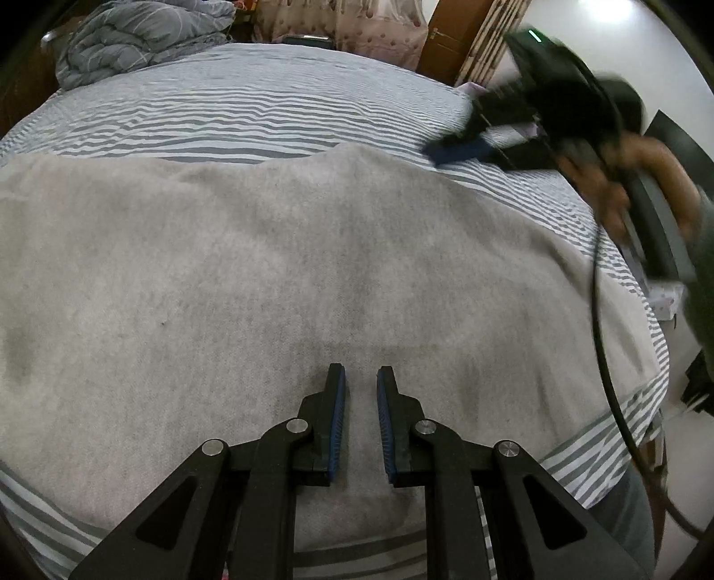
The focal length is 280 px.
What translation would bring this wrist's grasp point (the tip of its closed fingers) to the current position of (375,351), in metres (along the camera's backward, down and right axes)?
(-0.004, -0.009, 0.010)

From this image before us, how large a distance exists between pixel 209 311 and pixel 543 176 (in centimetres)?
70.5

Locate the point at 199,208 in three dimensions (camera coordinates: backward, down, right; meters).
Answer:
(-0.142, -0.056, -0.097)

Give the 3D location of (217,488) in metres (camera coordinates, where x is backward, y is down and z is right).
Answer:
(-0.052, 0.049, -0.036)

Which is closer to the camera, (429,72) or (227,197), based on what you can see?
(227,197)

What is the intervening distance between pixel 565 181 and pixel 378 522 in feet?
3.26

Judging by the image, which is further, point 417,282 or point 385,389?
point 417,282

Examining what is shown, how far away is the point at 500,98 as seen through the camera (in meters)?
0.13

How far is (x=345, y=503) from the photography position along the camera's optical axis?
95 millimetres

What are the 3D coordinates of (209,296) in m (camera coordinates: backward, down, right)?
(-0.119, -0.002, -0.071)

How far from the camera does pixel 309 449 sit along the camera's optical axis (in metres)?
0.07

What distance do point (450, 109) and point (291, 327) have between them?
2.311 feet

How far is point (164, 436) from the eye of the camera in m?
0.08

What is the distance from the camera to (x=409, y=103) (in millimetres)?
442

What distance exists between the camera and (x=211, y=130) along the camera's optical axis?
0.20m

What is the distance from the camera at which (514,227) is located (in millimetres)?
230

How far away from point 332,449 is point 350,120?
341 mm

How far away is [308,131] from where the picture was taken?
0.24m

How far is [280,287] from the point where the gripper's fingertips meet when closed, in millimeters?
57

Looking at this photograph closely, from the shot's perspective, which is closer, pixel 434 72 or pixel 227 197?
pixel 227 197

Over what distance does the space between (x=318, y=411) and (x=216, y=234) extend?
0.365 ft

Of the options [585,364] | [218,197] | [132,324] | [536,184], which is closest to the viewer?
[132,324]

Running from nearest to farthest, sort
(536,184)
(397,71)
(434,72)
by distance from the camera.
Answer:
(536,184) → (397,71) → (434,72)

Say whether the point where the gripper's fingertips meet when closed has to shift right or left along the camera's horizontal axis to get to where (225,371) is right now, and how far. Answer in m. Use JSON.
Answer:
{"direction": "left", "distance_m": 0.057}

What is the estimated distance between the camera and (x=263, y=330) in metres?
0.12

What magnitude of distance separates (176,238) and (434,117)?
19.78 inches

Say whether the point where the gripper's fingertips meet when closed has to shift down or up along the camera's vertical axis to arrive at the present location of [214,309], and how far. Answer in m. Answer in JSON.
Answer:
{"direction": "up", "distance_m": 0.031}
